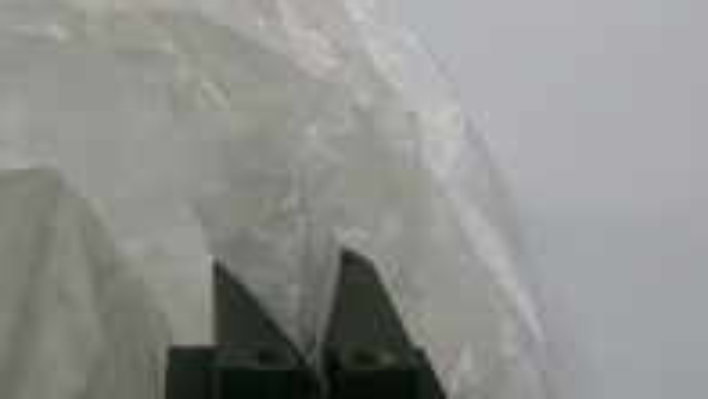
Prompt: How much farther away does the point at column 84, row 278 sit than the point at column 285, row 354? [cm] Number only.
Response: 4.8

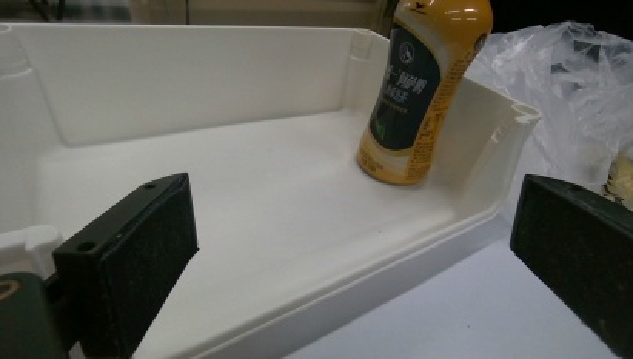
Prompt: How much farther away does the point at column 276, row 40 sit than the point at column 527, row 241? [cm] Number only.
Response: 19.6

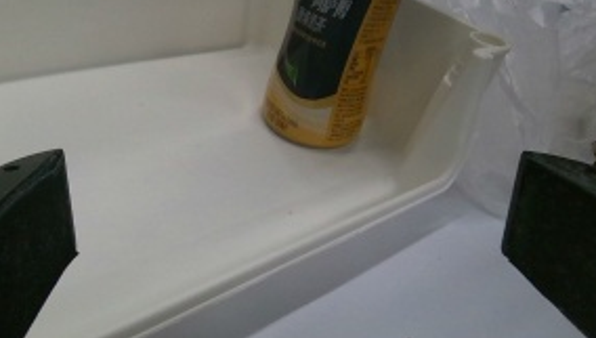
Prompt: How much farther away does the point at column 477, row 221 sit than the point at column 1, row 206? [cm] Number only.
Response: 17.8

